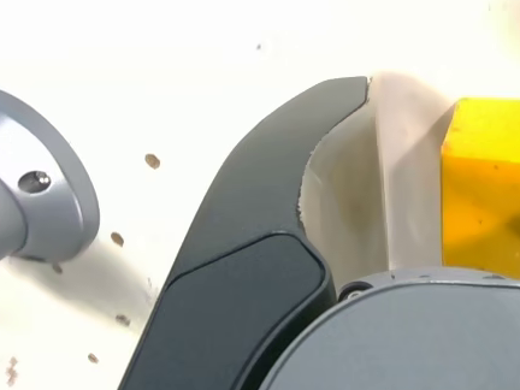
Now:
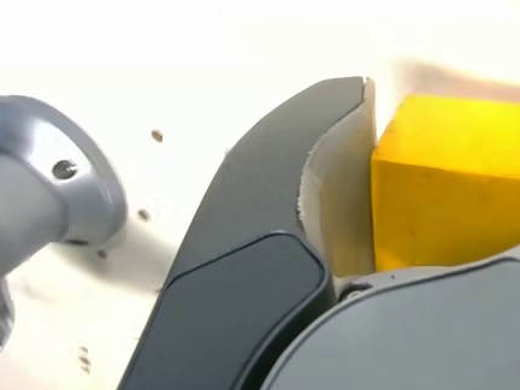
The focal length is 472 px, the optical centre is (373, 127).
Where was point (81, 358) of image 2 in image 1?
[9, 370]
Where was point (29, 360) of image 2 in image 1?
out of view
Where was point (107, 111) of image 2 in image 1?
[95, 122]
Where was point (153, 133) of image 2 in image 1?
[147, 157]
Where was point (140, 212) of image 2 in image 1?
[113, 235]
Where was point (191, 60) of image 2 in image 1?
[210, 86]
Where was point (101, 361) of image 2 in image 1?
[35, 377]
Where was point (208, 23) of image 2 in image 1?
[239, 50]
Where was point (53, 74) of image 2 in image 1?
[35, 70]
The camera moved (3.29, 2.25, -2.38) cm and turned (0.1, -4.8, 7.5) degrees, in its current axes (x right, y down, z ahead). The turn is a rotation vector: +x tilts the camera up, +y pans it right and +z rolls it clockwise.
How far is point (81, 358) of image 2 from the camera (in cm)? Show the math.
In image 1: (9, 370)
Lens distortion: small
Without the rotation = (9, 370) rotated by (-0.1, 4.8, -7.5) degrees = (100, 398)
Disparity in y = 398 - 358 = 40 px
Pixels from centre = 398 - 127 = 271 px
Depth = (focal length * move down - pixels from centre * move ahead) / disparity = (472 * 2.25 - 271 * (-2.38)) / 40 = (1062 - (-644.98)) / 40 = 1706.98 / 40 = 42.7 cm
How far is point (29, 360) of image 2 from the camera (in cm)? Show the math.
In image 1: out of view, so can't triangulate
Depth ~ 46.9 cm
